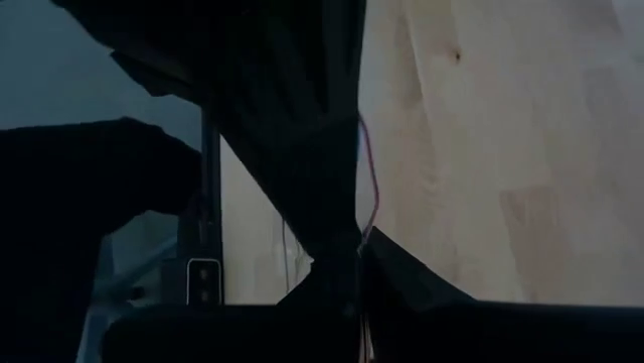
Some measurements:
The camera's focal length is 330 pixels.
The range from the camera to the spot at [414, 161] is 295 mm.
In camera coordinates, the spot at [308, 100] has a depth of 79 mm.
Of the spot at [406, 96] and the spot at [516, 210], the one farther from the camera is the spot at [406, 96].
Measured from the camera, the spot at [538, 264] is 252 mm away.
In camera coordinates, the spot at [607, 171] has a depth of 259 mm.
